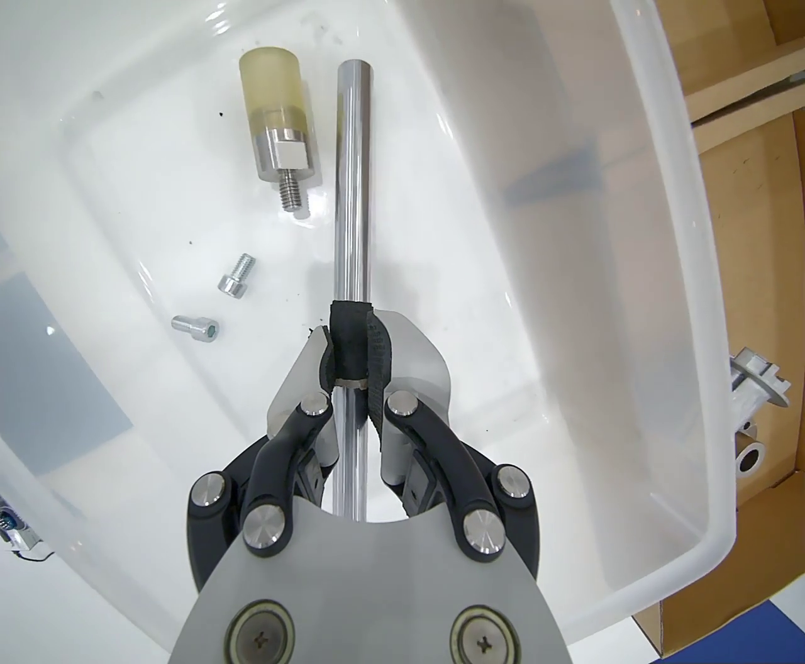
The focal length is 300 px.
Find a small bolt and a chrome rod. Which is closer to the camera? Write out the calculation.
Small bolt: pixel (233, 284), depth ~ 15.7 cm
Chrome rod: pixel (353, 72), depth ~ 12.8 cm
Comparison: 12.8 < 15.7
Closer to the camera: chrome rod
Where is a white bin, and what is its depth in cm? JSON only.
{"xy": [543, 236], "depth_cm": 13.7}
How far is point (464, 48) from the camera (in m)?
0.117
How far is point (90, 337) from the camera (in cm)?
16.2
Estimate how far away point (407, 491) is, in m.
0.087
